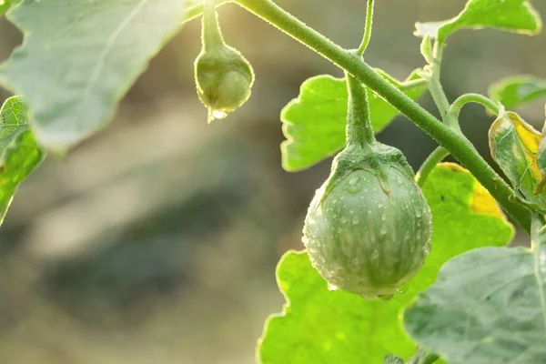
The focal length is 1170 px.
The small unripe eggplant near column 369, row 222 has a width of 0.041 metres.
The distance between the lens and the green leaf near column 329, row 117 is 0.459 metres.
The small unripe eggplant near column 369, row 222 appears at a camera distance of 0.380 metres.
